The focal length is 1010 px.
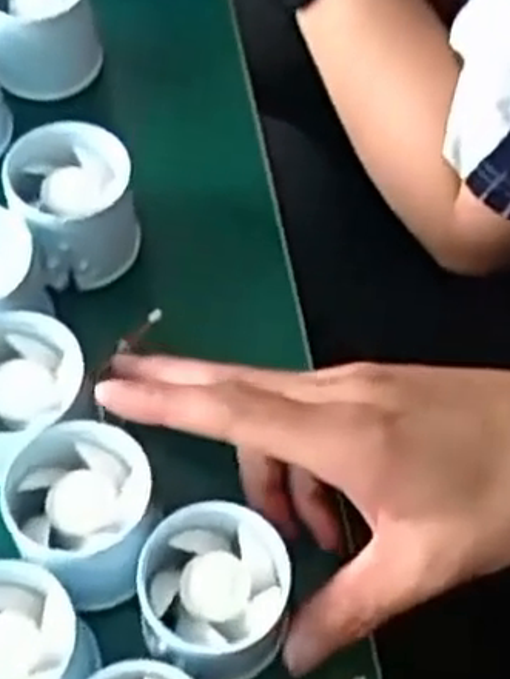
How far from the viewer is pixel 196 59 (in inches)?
25.53

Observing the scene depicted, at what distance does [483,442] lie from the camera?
33.2 cm

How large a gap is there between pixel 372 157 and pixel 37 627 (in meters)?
0.280

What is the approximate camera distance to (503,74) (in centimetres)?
43.3

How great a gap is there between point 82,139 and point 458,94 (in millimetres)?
172

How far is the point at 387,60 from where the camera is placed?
0.478 metres

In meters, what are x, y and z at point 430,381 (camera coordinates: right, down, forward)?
(0.063, 0.015, 0.356)

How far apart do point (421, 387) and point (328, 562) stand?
3.29 inches

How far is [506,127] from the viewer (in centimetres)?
43.7

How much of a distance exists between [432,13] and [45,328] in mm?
244

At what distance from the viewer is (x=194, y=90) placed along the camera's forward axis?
663 millimetres

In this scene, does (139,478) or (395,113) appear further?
(395,113)

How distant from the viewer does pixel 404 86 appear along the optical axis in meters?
0.478

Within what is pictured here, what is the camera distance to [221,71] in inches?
26.13

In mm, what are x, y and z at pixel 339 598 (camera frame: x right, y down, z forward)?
(30, 90, 349)

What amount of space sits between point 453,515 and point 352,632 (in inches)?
2.16

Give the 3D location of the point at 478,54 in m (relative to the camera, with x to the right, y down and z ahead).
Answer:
(0.100, -0.128, 0.446)

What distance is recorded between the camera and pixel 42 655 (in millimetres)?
340

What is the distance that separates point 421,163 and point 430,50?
2.11 inches
